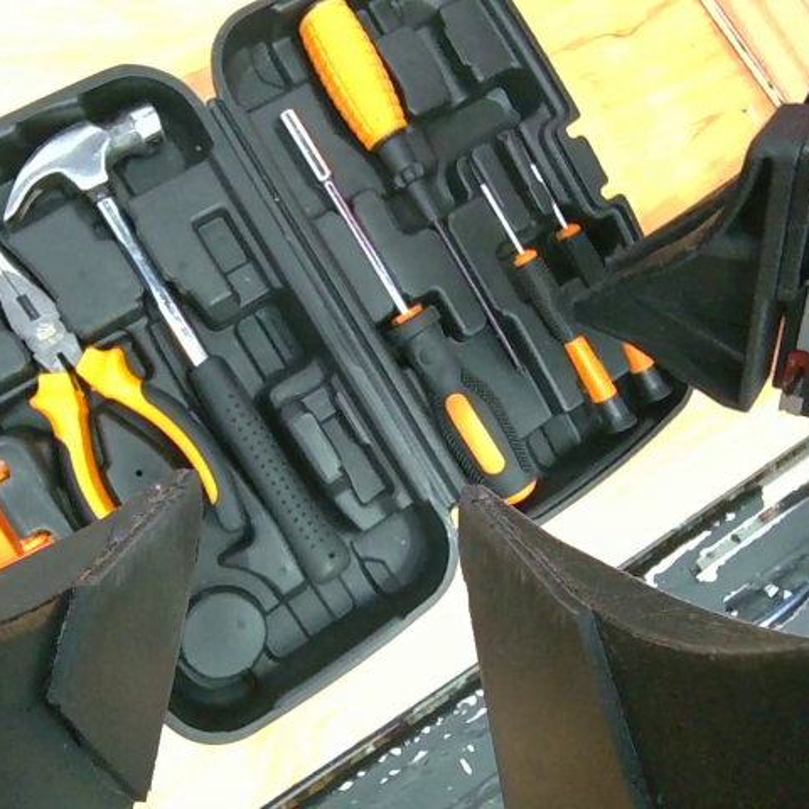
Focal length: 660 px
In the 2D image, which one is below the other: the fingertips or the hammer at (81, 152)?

The fingertips

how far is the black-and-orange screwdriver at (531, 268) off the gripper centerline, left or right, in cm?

Right by 9 centimeters

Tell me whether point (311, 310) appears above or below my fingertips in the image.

Above

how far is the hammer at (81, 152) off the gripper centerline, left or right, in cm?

Left by 10 centimeters

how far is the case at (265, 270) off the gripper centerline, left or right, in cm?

Left by 3 centimeters

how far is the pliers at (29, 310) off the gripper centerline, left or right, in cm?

Left by 12 centimeters

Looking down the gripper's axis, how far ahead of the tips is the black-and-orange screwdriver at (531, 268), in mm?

164 millimeters

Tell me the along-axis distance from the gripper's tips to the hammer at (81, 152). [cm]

16 centimeters

